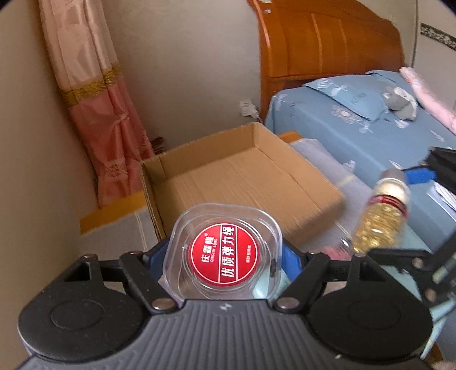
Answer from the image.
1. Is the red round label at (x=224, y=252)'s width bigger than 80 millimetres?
no
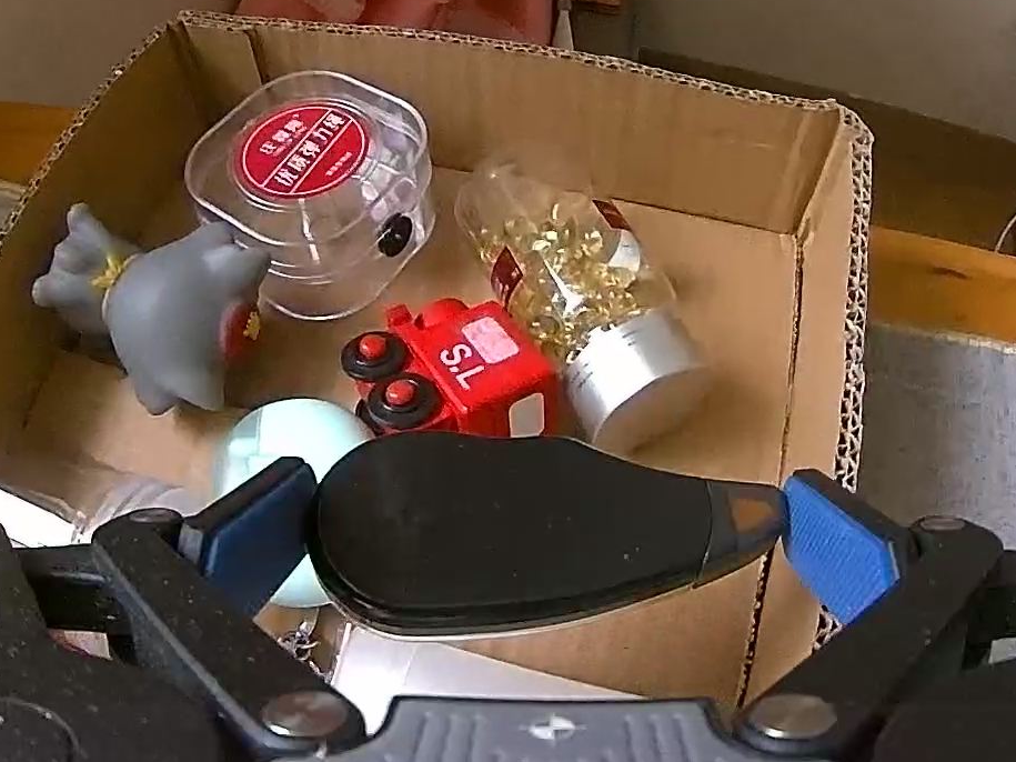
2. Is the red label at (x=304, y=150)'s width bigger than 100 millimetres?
no
